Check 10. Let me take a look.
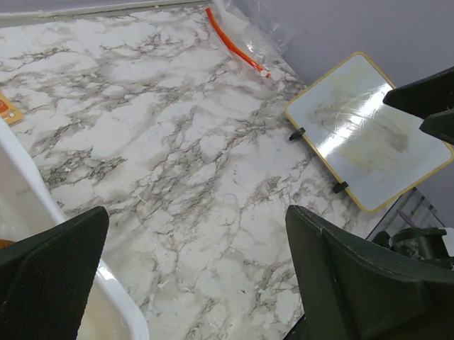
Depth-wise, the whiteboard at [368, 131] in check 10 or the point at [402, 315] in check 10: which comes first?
the point at [402, 315] in check 10
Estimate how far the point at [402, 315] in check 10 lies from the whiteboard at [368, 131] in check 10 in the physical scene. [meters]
roughly 0.665 meters
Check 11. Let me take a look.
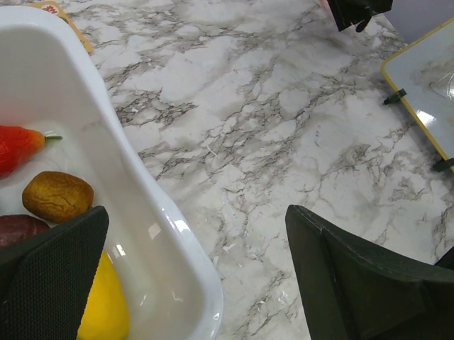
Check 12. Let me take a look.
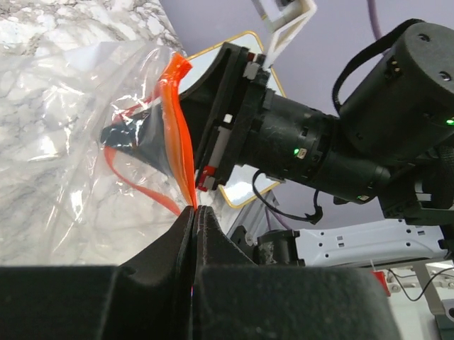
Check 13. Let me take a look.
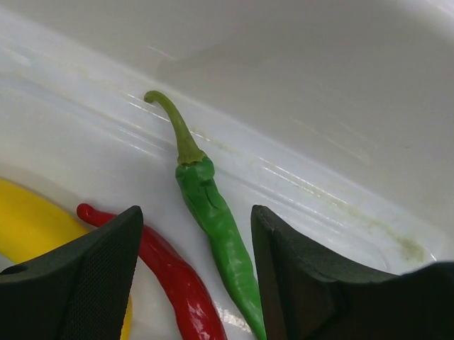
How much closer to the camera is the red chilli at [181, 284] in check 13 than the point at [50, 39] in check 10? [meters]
0.380 meters
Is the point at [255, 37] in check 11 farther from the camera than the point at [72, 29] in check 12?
yes
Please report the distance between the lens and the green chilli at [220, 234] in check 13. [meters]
roughly 0.183 meters
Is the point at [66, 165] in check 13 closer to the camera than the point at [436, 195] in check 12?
yes
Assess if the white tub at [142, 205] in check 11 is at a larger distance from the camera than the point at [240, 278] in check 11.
no
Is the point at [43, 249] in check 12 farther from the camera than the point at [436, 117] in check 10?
yes
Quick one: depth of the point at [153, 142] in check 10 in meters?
roughly 0.543 meters
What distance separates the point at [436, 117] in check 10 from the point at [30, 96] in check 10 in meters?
roughly 0.542 meters
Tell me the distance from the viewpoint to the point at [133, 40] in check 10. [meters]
roughly 0.647 meters
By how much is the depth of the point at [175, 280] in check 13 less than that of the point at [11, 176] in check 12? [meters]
0.130 meters
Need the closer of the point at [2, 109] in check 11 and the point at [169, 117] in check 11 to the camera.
the point at [2, 109] in check 11
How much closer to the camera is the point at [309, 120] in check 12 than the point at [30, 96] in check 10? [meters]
0.272 meters
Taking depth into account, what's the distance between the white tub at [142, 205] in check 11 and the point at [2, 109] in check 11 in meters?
roughly 0.194 meters
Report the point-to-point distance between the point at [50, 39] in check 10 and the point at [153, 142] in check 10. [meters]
roughly 0.279 meters
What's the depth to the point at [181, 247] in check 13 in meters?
roughly 0.197 meters
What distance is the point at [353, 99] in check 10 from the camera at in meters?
roughly 0.675 meters
